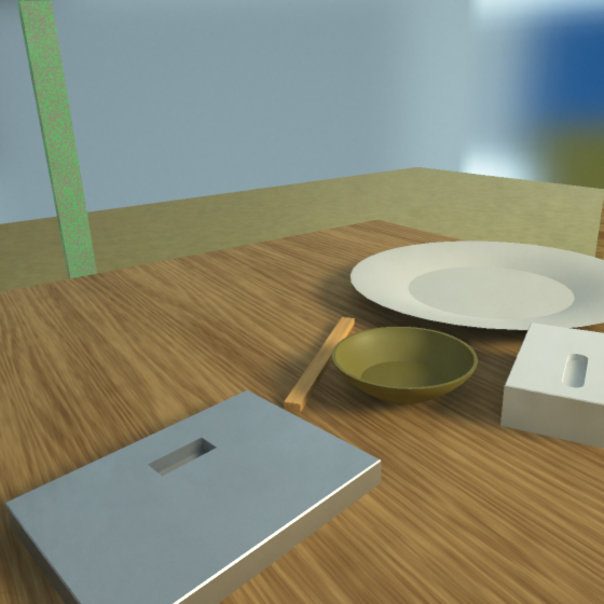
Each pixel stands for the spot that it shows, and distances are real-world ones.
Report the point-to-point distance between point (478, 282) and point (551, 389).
22 centimetres.
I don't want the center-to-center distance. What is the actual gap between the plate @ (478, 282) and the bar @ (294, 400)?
2 centimetres.
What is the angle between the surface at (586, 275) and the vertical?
75 degrees.
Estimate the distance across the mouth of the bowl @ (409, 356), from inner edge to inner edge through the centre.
8 centimetres.
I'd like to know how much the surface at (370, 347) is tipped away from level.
46 degrees.
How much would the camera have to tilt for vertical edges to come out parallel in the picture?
20 degrees.
